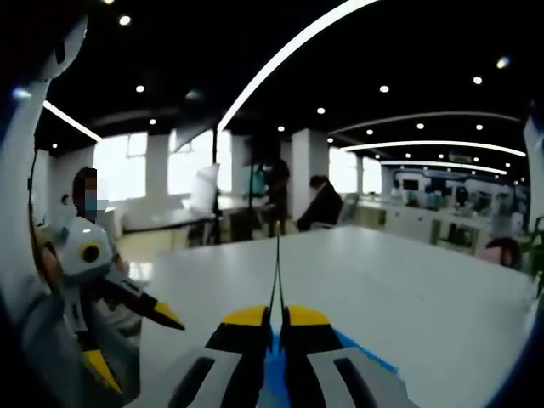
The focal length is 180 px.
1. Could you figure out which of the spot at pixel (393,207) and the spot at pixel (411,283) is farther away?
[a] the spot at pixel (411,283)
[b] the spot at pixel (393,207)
b
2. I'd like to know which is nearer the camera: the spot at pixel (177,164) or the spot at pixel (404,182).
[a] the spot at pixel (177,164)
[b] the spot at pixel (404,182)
a
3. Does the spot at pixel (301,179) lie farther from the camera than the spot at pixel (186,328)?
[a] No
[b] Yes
b
